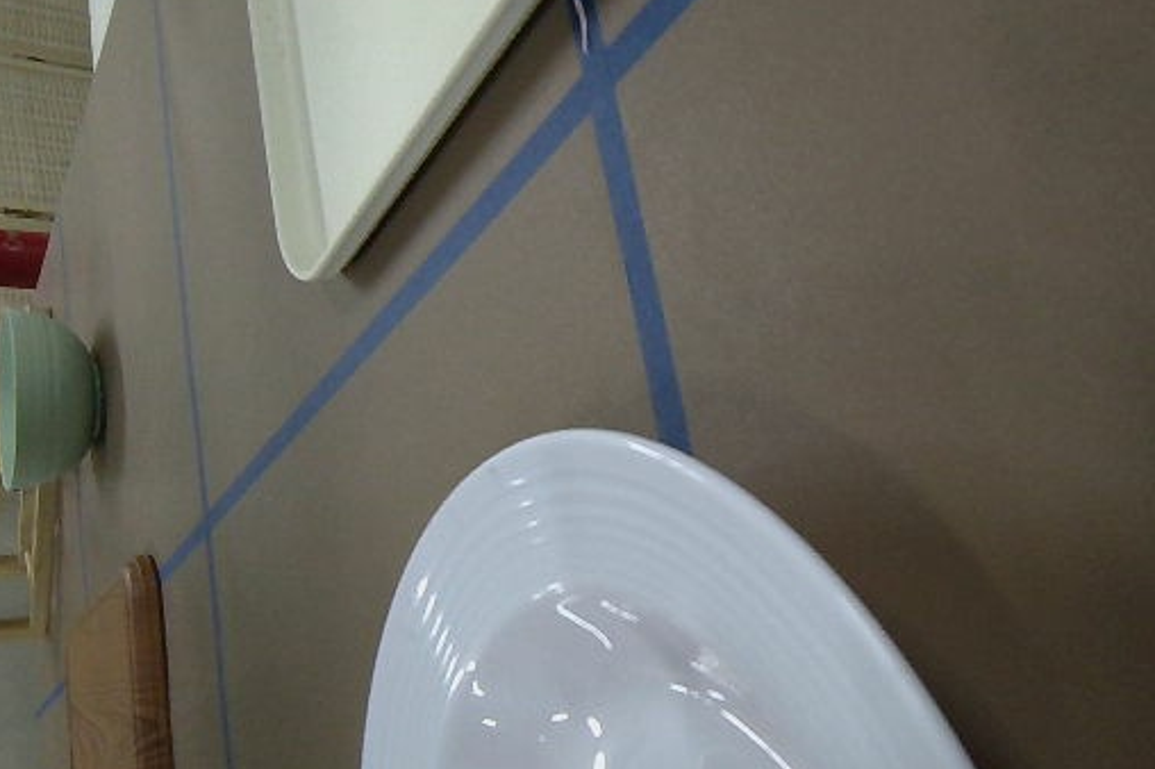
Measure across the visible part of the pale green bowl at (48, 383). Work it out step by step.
Actual size ≈ 11.6 cm
Edges: (48, 317), (48, 478)
Size in the image = 478 - 317 = 161 px
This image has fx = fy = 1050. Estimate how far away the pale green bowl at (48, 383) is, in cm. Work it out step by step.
Depth = focal length × actual size / size in the image = 1050 × 11.6 / 161 = 75.7 cm
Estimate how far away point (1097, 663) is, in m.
0.15
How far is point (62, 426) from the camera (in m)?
0.75
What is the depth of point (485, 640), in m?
0.23
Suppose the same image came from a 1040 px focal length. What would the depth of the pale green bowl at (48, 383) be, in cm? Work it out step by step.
Depth = focal length × actual size / size in the image = 1040 × 11.6 / 161 = 74.9 cm
